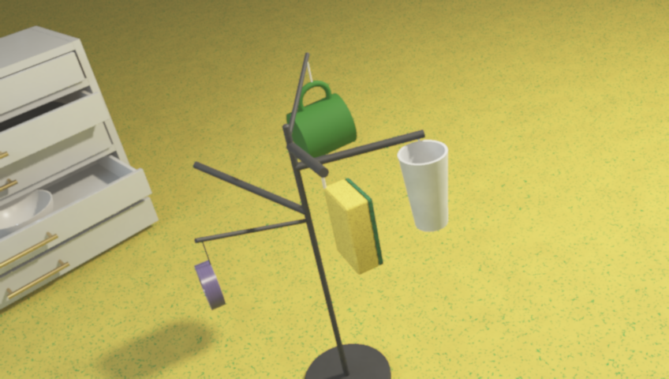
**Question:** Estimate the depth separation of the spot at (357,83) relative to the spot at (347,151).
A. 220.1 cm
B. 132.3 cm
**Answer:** B. 132.3 cm

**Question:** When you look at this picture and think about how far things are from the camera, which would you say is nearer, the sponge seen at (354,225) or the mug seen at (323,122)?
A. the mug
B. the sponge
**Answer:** B. the sponge

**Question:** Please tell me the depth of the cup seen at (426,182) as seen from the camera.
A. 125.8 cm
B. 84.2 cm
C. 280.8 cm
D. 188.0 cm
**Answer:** B. 84.2 cm

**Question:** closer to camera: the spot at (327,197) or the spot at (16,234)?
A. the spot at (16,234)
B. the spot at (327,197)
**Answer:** B. the spot at (327,197)

